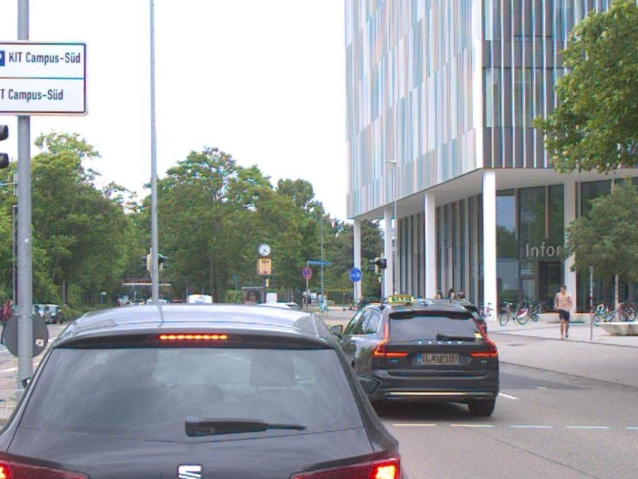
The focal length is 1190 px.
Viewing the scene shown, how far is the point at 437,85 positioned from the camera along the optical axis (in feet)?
250

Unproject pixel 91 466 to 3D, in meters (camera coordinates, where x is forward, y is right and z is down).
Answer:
(3.93, -0.76, 0.72)

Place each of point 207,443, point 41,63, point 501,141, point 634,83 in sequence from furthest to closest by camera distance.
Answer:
point 501,141 > point 634,83 > point 41,63 > point 207,443

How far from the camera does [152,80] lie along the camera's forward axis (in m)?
42.3

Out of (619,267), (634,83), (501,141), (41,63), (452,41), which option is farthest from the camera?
(452,41)

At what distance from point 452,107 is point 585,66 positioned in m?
50.1

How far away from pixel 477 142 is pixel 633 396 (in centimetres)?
4812

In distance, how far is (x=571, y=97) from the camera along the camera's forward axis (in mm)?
25204

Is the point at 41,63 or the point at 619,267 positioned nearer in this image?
the point at 41,63

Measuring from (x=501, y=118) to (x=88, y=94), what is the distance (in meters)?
53.1

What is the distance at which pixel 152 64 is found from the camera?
4235 centimetres

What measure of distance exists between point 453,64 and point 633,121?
50.5 m

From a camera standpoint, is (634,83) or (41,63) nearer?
(41,63)

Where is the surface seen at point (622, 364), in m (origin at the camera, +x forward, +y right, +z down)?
(27.63, 6.96, 2.75)

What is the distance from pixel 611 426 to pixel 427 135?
64333mm

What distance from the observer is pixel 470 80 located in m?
68.2

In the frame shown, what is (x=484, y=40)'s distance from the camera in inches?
2659

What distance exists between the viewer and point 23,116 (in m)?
15.9

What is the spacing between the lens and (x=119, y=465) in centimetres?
400

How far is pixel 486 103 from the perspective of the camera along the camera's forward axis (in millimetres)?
67803

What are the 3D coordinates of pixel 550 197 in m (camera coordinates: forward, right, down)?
(78.63, 15.05, -2.58)

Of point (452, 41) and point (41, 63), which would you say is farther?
point (452, 41)

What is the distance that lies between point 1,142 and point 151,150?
3074cm
